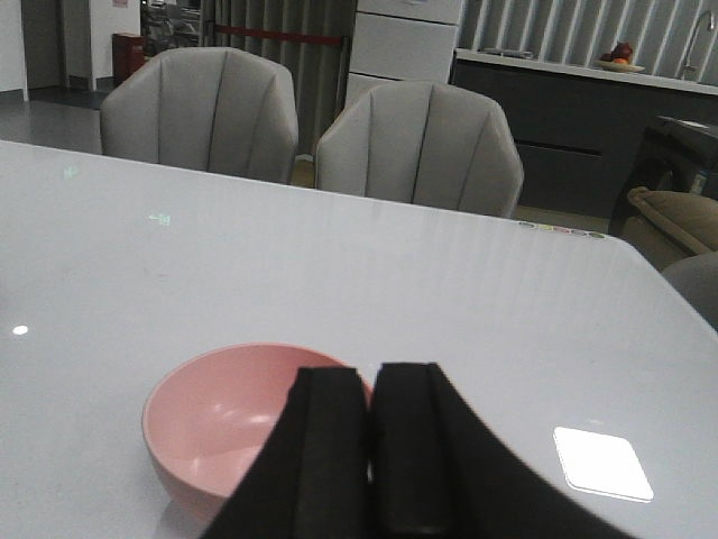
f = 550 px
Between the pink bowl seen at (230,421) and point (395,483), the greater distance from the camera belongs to the pink bowl seen at (230,421).
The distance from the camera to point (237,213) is 78.1 cm.
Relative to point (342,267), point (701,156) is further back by 107.1 cm.
